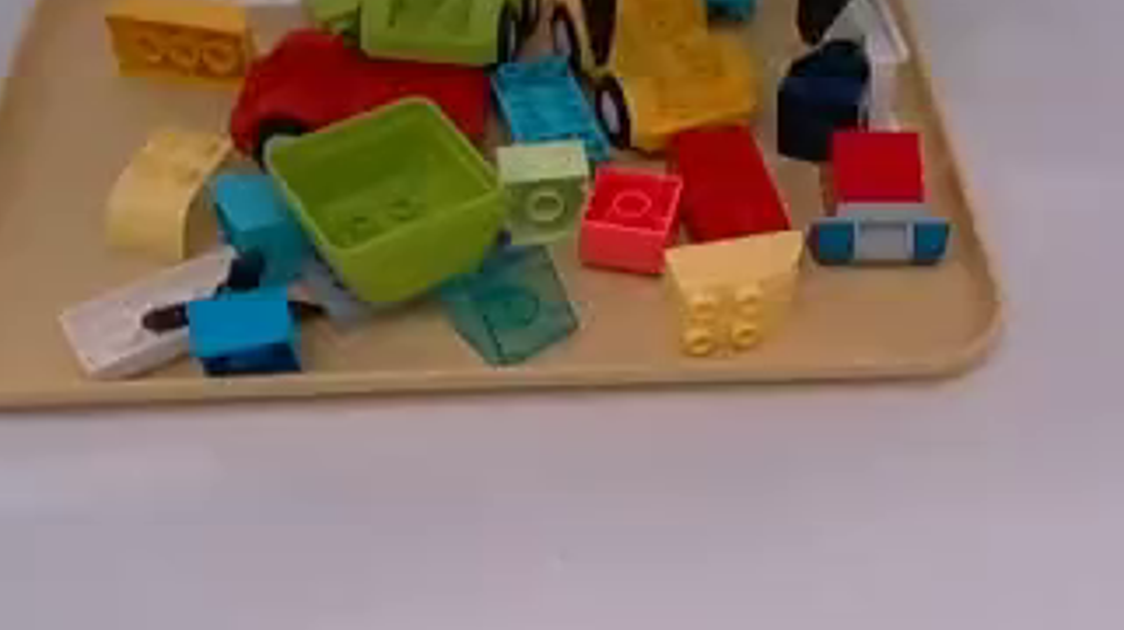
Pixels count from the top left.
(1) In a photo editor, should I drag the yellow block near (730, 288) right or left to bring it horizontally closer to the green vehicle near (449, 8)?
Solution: left
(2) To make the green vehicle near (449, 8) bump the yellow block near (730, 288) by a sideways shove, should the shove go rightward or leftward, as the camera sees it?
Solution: rightward
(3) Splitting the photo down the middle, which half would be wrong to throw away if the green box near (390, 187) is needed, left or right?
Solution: left
